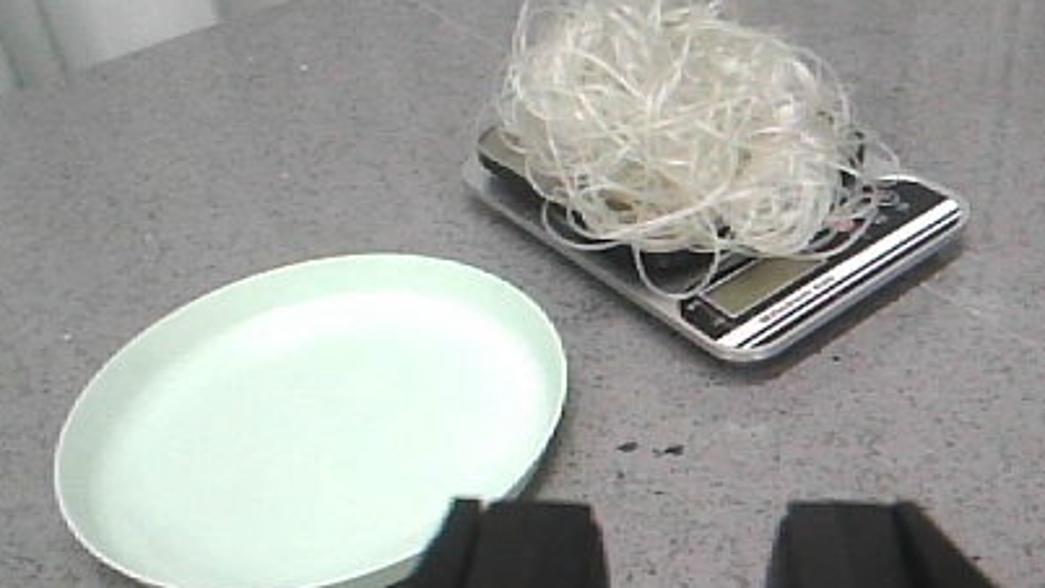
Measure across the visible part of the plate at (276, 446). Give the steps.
Real span ≈ 17.8 cm
Edge pixels: (66, 516), (559, 351)
Span in the image = √((559 - 66)² + (516 - 351)²) = 520 px
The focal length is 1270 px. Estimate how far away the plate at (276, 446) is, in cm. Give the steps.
Depth = focal length × real span / span in the image = 1270 × 17.8 / 520 = 43.5 cm
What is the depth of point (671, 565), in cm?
42.5
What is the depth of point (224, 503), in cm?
45.5
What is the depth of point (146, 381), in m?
0.503
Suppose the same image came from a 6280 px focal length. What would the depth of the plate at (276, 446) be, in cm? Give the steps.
Depth = focal length × real span / span in the image = 6280 × 17.8 / 520 = 215.0 cm
